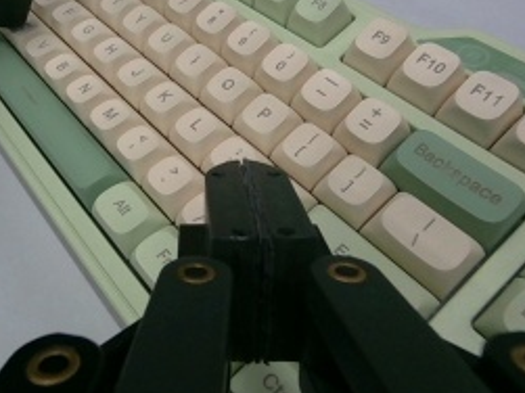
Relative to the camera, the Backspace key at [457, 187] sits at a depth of 123 mm.
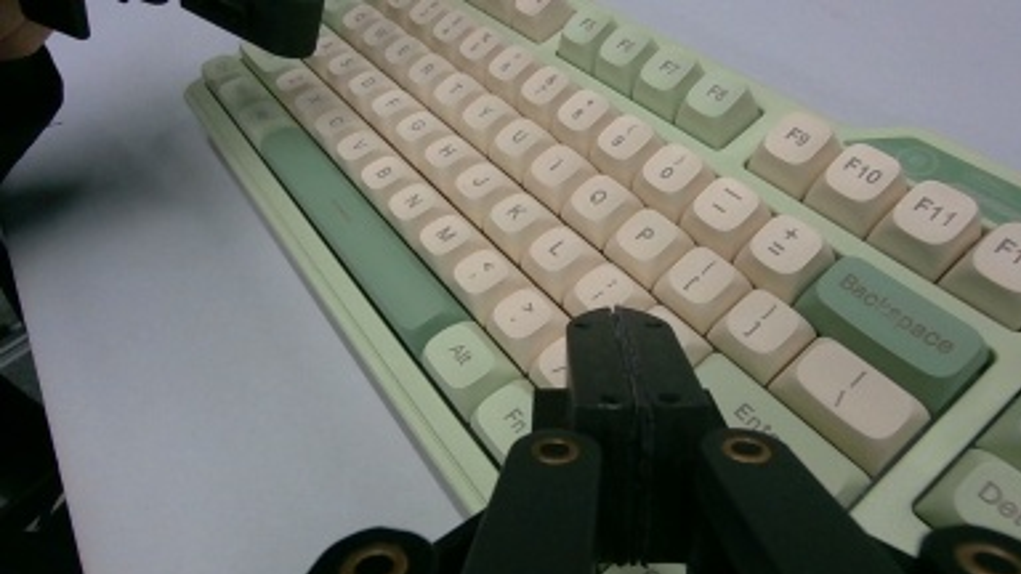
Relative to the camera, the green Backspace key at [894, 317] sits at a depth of 122 mm.
